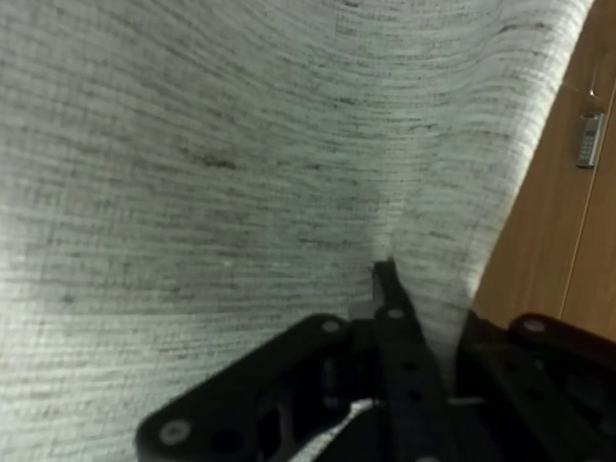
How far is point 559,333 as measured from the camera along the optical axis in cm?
11.6

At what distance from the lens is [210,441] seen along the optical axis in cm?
8.5

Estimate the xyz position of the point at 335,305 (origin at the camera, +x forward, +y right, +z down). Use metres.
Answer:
(0.181, 0.011, 0.029)

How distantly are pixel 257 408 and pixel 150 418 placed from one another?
0.80 inches

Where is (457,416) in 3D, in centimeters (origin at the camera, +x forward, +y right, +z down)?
(9.1, 2.9, 3.6)

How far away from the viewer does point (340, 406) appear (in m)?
0.122

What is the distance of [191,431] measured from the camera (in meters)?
0.086

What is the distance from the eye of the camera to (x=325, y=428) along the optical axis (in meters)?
0.118

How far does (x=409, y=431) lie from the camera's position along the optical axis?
3.03 inches

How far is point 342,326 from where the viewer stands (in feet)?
0.398

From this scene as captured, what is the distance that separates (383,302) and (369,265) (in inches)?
1.96

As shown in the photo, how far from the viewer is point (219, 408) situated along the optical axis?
0.092 metres

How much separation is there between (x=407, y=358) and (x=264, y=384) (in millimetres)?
31

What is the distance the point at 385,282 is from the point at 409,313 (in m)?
0.022

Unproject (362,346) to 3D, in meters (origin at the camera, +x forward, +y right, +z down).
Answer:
(0.122, 0.014, 0.030)

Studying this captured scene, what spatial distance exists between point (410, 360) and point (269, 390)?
0.099ft

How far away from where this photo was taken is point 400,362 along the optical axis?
0.098 m
